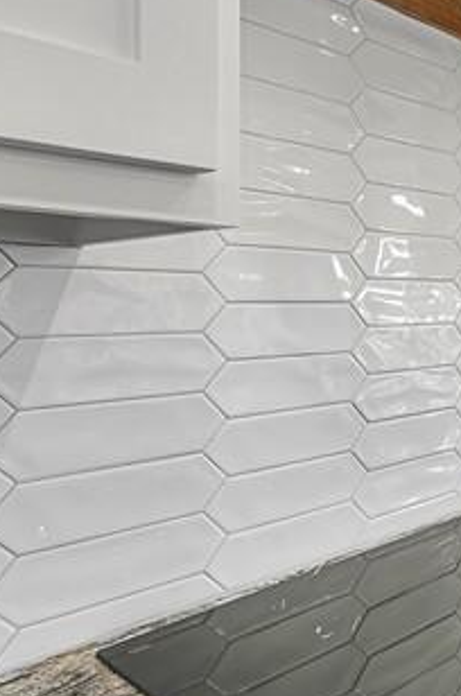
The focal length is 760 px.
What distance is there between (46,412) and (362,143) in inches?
25.3

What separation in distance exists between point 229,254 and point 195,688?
0.52 m

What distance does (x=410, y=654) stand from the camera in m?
0.87

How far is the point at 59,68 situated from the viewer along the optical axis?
50 cm

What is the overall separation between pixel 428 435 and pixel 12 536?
0.73 meters

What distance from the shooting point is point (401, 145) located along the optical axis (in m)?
1.24

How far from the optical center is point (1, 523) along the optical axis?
85cm

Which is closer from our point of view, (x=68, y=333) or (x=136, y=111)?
(x=136, y=111)

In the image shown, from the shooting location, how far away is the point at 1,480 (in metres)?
0.85

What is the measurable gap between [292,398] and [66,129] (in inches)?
26.0

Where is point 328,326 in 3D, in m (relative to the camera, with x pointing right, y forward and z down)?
(0.15, 1.14, -0.03)

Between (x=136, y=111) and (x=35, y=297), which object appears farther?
(x=35, y=297)

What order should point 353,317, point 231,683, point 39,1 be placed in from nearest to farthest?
point 39,1
point 231,683
point 353,317

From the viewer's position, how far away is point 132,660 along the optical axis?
0.87m

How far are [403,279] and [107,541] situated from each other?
638 millimetres

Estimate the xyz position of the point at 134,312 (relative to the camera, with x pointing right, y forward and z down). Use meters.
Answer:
(-0.11, 0.94, -0.04)

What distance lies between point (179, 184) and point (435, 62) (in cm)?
90

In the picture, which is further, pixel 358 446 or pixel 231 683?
pixel 358 446

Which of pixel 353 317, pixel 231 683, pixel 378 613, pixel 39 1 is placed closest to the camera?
pixel 39 1

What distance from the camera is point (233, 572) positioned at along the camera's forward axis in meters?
1.05

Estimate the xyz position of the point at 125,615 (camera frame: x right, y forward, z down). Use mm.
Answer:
(-118, 946, 318)

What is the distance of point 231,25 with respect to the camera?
1.94ft

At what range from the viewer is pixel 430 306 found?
1295 millimetres
